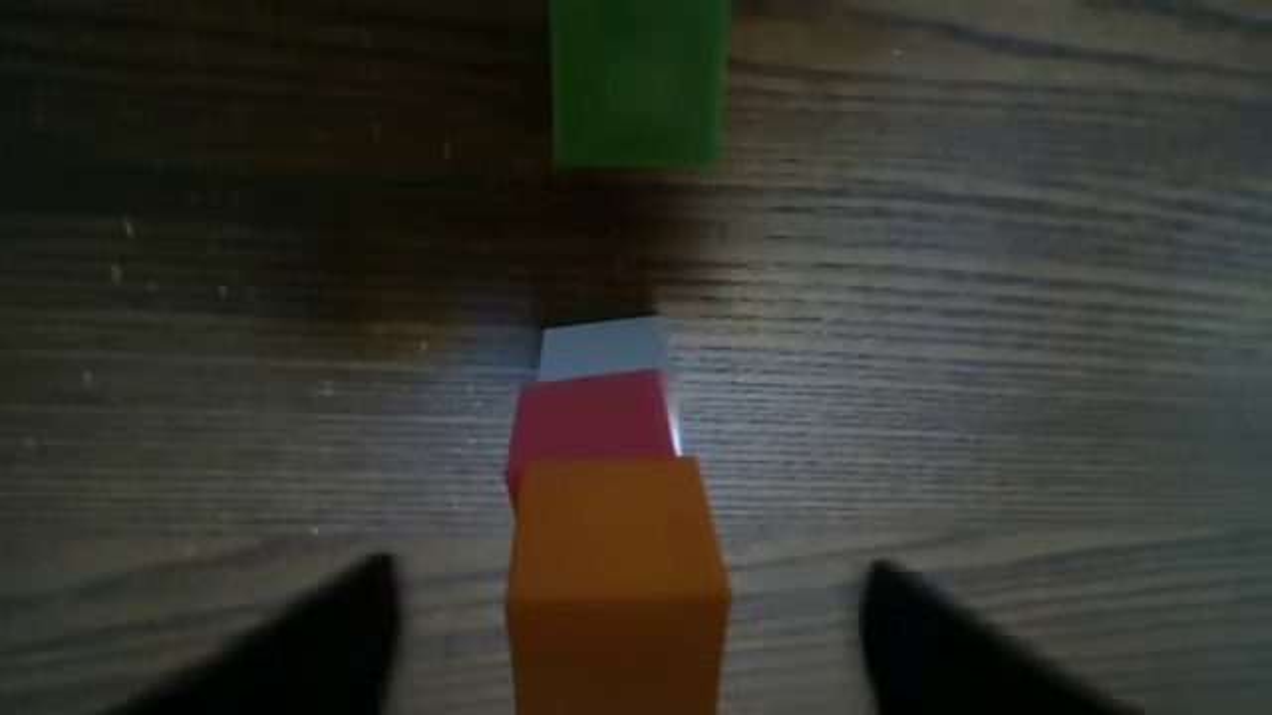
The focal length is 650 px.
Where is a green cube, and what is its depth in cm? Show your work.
Pixel: (638, 48)
Endpoints: (555, 83), (722, 83)
Size in the image = 722 − 555 = 167 px
Physical size ≈ 2.5 cm
Distance = focal length × physical size / size in the image = 650 × 2.5 / 167 = 9.7 cm
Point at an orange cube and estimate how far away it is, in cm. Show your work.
Pixel: (617, 574)
Endpoints: (509, 585), (728, 585)
Size in the image = 728 − 509 = 219 px
Physical size ≈ 2.6 cm
Distance = focal length × physical size / size in the image = 650 × 2.6 / 219 = 7.7 cm
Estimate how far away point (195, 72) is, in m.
0.116
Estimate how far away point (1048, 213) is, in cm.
13.8
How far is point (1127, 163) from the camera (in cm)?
13.4
